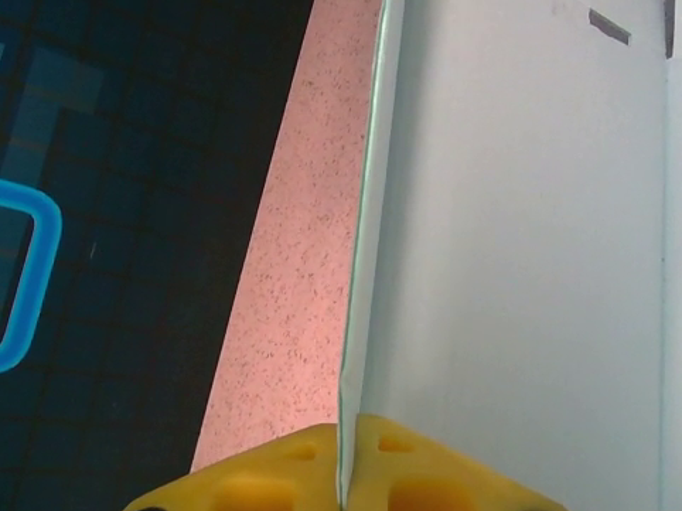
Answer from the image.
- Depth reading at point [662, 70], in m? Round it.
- 0.18 metres
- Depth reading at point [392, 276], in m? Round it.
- 0.11 metres
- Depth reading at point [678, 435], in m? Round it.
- 0.16 metres
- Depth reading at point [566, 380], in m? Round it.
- 0.14 metres
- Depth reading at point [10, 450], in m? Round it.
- 0.39 metres
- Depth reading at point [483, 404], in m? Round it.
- 0.12 metres
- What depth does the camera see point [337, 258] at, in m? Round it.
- 0.34 metres
